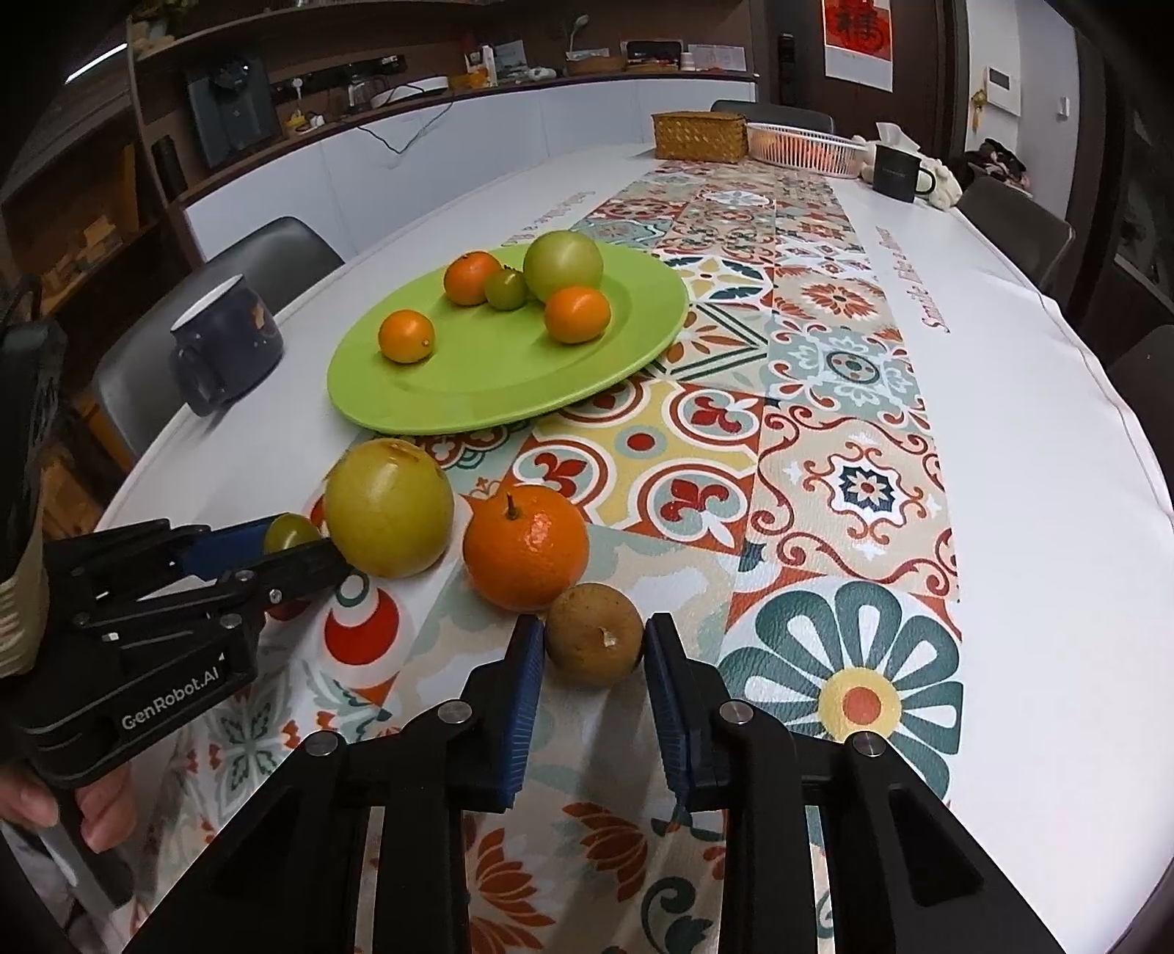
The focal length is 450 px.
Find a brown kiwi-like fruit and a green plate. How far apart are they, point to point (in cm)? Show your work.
Brown kiwi-like fruit: pixel (593, 624), depth: about 11.3 cm
Green plate: pixel (495, 365), depth: about 23.4 cm
Difference across the image: about 11.9 cm
Depth difference = 23.4 - 11.3 = 12.1 cm
Distance = sqrt(difference across the image^2 + depth difference^2) = sqrt(11.9^2 + 12.1^2) = 17.0 cm
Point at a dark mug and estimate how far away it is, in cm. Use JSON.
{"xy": [226, 349], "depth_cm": 24.8}
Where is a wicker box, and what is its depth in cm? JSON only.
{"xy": [703, 137], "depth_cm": 60.0}
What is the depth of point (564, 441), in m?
0.199
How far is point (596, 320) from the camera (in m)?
0.216
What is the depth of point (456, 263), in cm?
26.7
